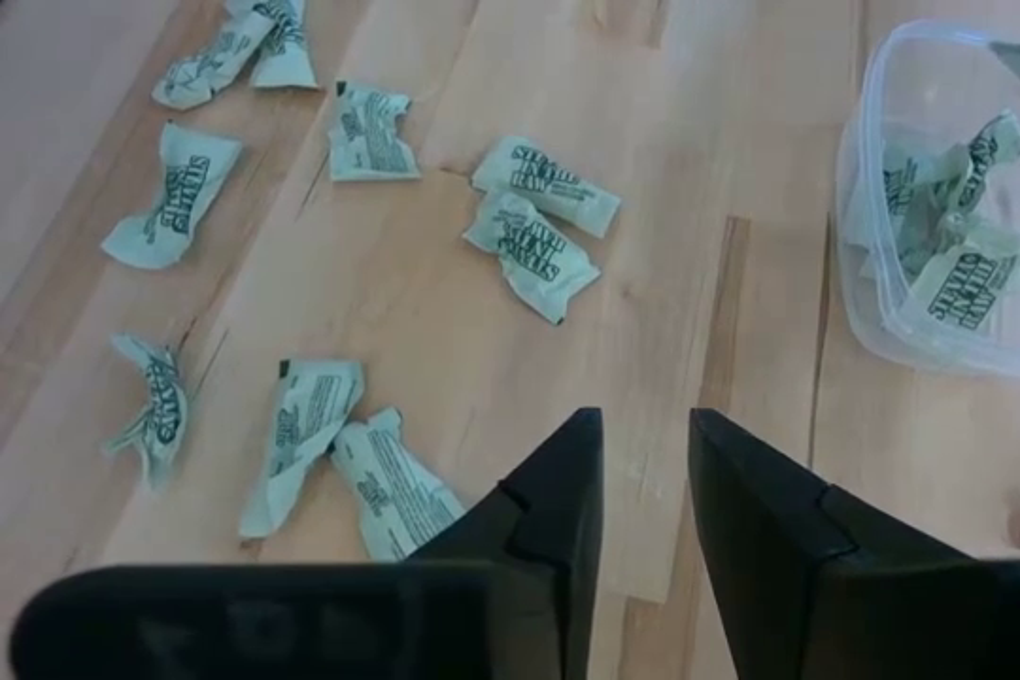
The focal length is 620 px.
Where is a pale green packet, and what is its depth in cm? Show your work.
Location: (148, 242)
Opposite edges: (135, 266), (205, 135)
Span in the image = sqrt((205 - 135)^2 + (266 - 135)^2) = 149 px
Actual span: about 5.7 cm
Distance from the camera = focal length * actual span / span in the image = 620 * 5.7 / 149 = 23.7 cm
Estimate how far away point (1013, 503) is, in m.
0.228
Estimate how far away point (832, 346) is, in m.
0.242
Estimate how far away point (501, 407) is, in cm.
21.8
